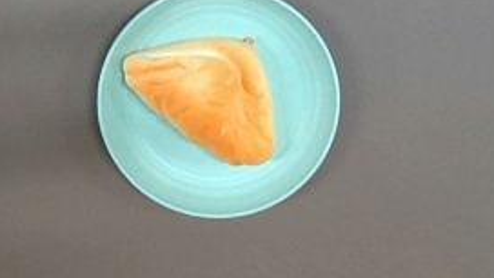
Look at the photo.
Input: How wide must the gripper open to fit around the slice @ (209, 86)?
Output: 10 cm
